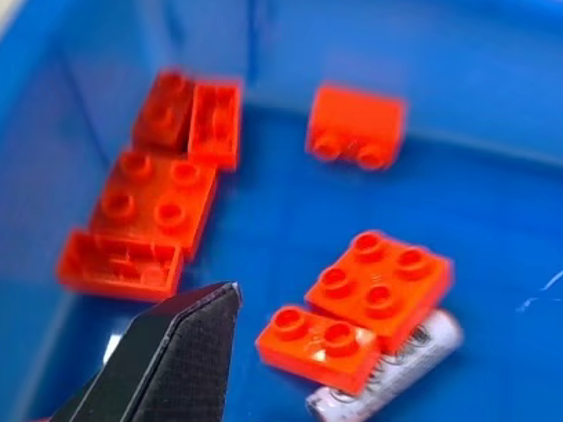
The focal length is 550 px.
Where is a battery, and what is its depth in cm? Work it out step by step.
Location: (385, 373)
Opposite edges: (321, 419), (459, 325)
Size in the image = sqrt((459 - 321)^2 + (419 - 325)^2) = 167 px
Physical size ≈ 5.0 cm
Depth = focal length * physical size / size in the image = 550 * 5.0 / 167 = 16.5 cm
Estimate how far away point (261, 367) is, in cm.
16.0
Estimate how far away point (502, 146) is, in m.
0.210
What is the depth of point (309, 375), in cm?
15.4
